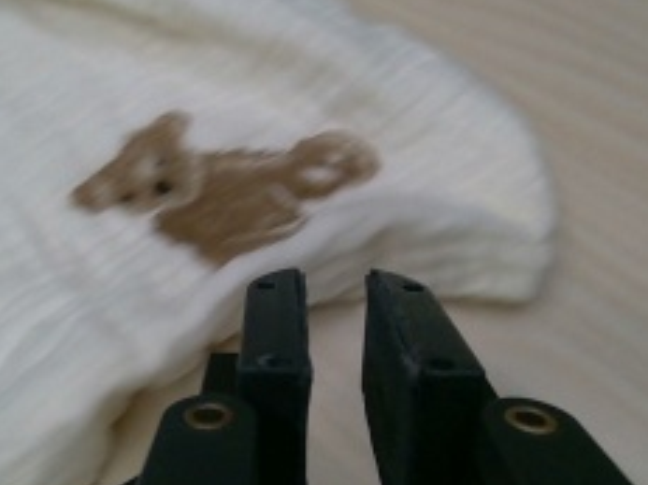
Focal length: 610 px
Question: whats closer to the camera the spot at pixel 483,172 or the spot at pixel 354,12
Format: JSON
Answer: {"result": "spot at pixel 483,172"}

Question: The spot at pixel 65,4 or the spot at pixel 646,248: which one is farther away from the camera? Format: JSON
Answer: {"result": "spot at pixel 65,4"}

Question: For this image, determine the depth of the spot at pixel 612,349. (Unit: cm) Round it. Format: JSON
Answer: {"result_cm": 16}

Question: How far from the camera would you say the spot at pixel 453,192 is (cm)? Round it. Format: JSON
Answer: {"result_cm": 18}

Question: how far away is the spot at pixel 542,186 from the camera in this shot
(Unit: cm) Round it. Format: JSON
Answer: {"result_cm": 18}

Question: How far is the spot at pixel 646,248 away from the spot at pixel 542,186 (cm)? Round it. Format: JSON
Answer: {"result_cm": 3}

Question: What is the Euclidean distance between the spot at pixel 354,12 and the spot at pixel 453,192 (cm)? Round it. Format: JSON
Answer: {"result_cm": 8}

